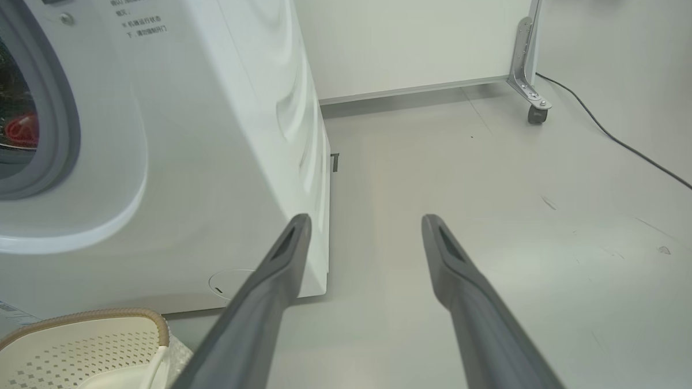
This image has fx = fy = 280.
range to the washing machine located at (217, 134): 25 centimeters
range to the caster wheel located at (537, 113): 73 centimeters
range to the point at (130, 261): 36 centimeters
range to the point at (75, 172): 29 centimeters
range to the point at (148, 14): 19 centimeters
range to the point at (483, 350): 6 centimeters
